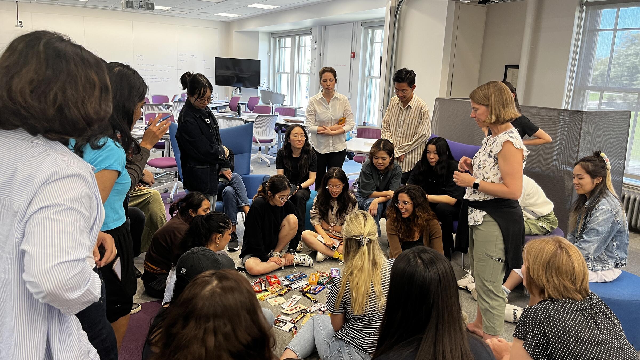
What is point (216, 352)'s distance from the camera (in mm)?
989

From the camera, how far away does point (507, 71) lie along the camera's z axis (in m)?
6.05

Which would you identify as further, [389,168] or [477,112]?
[389,168]

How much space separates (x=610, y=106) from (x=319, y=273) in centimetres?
433

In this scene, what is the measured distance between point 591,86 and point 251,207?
458cm

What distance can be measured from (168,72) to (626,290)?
41.0 feet

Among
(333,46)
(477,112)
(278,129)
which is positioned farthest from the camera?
(333,46)

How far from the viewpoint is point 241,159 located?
457 centimetres

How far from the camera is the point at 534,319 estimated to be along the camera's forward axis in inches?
56.0

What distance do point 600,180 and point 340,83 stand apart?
7.58m

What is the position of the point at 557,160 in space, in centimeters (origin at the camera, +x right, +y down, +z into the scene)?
(212, -17, 377)

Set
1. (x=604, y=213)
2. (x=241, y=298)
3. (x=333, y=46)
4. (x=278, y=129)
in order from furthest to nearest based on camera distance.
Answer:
(x=333, y=46) > (x=278, y=129) > (x=604, y=213) > (x=241, y=298)

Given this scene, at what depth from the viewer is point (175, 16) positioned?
490 inches

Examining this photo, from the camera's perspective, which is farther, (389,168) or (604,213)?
(389,168)

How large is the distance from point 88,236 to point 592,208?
2791 mm

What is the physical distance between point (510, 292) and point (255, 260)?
6.34ft

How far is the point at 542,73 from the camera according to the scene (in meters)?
5.59

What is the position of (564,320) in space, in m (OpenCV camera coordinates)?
(0.78, 0.45, 1.36)

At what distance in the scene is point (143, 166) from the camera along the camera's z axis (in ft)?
6.43

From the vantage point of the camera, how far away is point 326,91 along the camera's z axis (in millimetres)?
4211

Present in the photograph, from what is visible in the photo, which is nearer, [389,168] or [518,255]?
[518,255]

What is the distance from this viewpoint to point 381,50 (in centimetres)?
885

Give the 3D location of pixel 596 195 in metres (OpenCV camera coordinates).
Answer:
(1.74, 0.10, 2.66)
